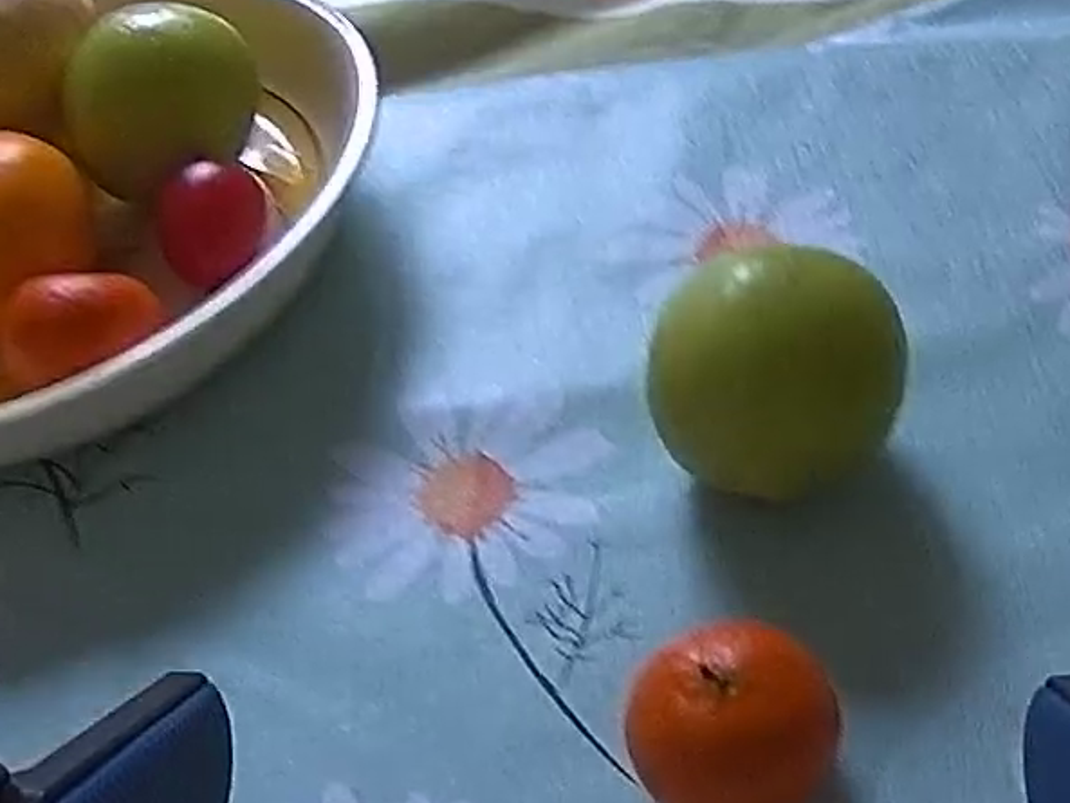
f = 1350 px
<question>Ignore everything else; how wide is the green apple @ (784, 349) (mm)? Tell me briefly.</question>
<answer>Best guess: 50 millimeters.</answer>
<question>distance between the oval cream ceramic bowl @ (313, 56) and the green apple @ (784, 349) (mm)? Answer in a sentence.</question>
<answer>My estimate is 185 millimeters.</answer>
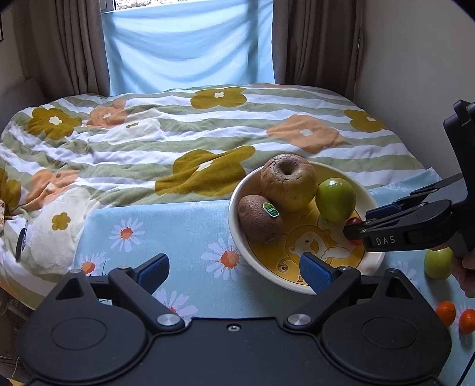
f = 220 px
<question>Ignore everything else; how wide is the kiwi (mm)? Tell me briefly.</question>
<answer>Best guess: 44 millimeters.</answer>
<question>distance between the flowered quilt @ (74, 156) and the daisy-print blue cloth @ (210, 282) (mm)? Answer in a sentence.</question>
<answer>My estimate is 860 millimeters.</answer>
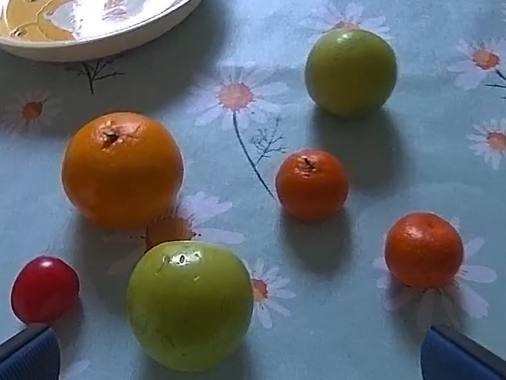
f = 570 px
<question>distance between the bowl @ (57, 1) and the green apple @ (188, 292) (mm)? Answer in a sentence.</question>
<answer>My estimate is 275 millimeters.</answer>
